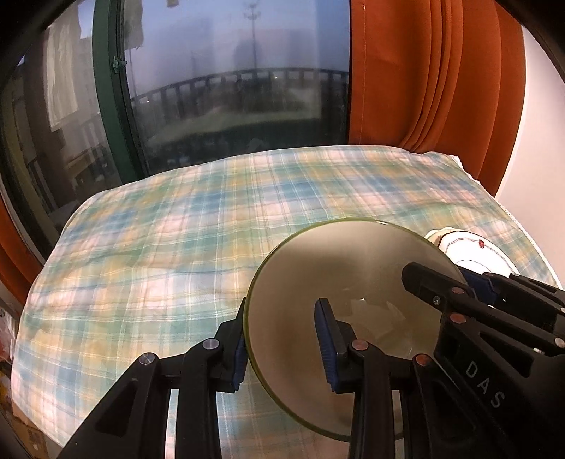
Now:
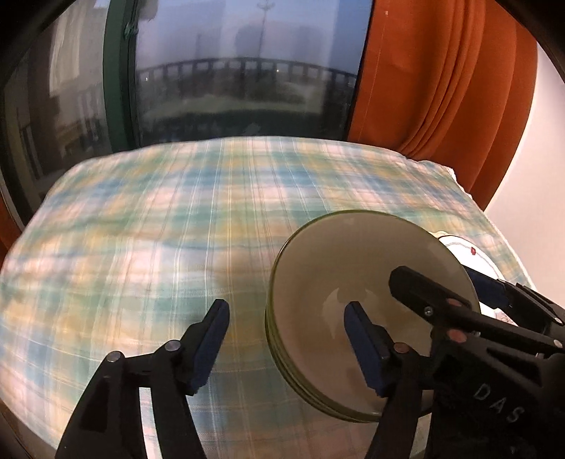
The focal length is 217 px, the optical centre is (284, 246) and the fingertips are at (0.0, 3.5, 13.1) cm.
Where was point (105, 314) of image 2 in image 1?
[127, 339]
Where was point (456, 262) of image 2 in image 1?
[448, 262]
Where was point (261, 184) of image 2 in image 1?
[264, 201]
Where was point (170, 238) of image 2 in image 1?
[181, 264]
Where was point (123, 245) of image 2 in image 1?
[138, 274]
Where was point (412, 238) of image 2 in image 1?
[404, 240]
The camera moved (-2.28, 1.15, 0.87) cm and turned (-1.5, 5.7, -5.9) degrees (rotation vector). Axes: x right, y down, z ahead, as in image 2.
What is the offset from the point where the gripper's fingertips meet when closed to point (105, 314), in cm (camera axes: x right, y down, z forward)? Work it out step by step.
Match in image 1: (127, 339)
Lens distortion: noticeable, but triangulation still works here
Corrected for the turn = (127, 339) rotated by (1.5, -5.7, 5.9) degrees = (84, 321)
Disparity in x = 84 - 105 = -21 px
Pixels from centre = 84 - 284 = -200 px
Depth = (focal length * move right - pixels from centre * move ahead) / disparity = (217 * (-2.28) - (-200) * 0.87) / (-21) = (-494.76 - (-174)) / (-21) = -320.76 / (-21) = 15.3 cm
Right of the camera ≈ -17.8 cm
Down from the camera ≈ 6.7 cm
From the fingertips = (right, down, depth) - fingertips = (-17.8, 6.7, 15.3) - (0.0, 3.5, 13.1) = (-17.8, 3.2, 2.2) cm
Between the fingers? no
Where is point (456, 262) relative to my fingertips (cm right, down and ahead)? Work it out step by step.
Match in image 1: (448, 262)
Lens distortion: too large to triangulate
Depth by eye ≈ 11.7 cm
Right of the camera ≈ 12.0 cm
Down from the camera ≈ 1.1 cm
From the fingertips = (right, down, depth) - fingertips = (12.0, 1.1, 11.7) - (0.0, 3.5, 13.1) = (12.0, -2.4, -1.4) cm
Between the fingers? no
